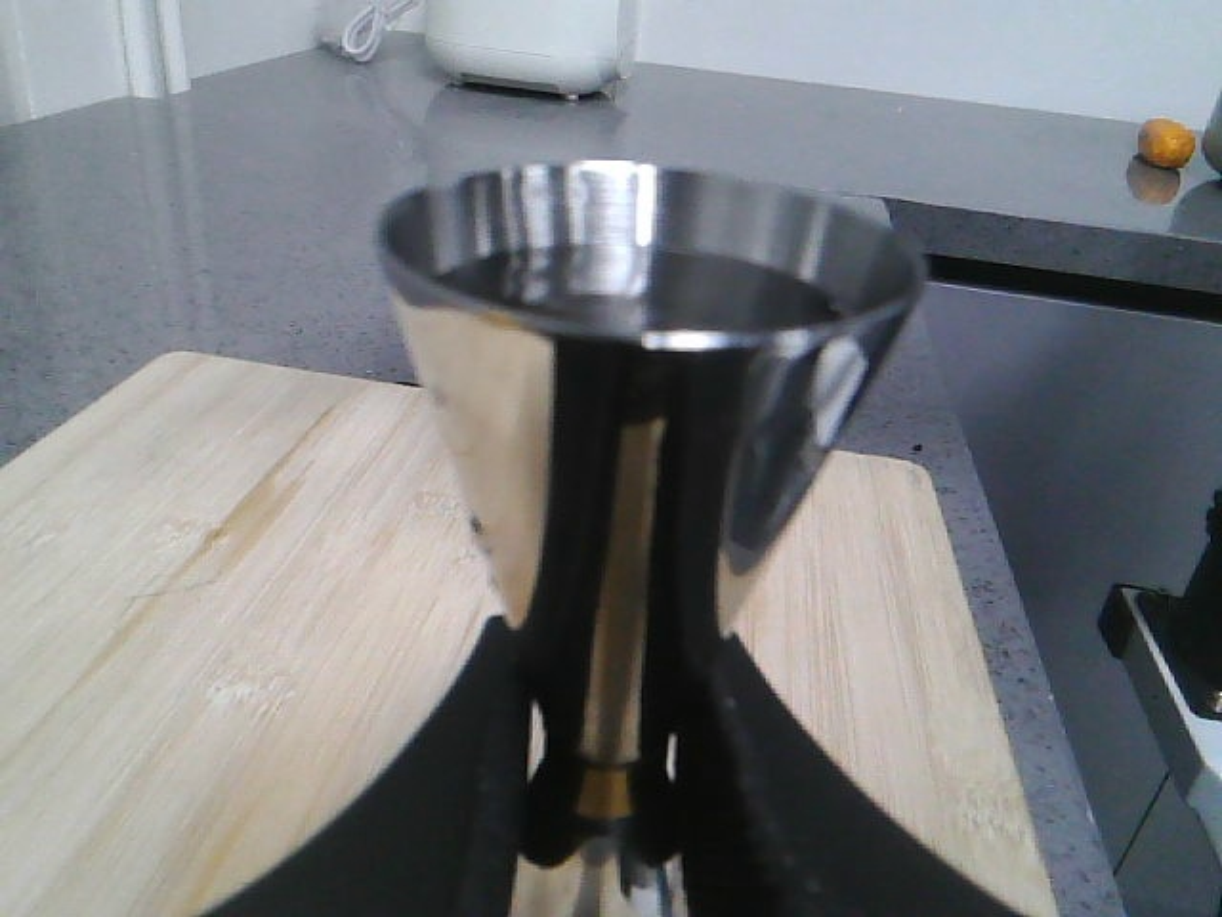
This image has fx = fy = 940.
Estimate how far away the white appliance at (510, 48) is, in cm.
94.9
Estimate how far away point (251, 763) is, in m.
0.19
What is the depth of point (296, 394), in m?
0.33
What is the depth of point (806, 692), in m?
0.23
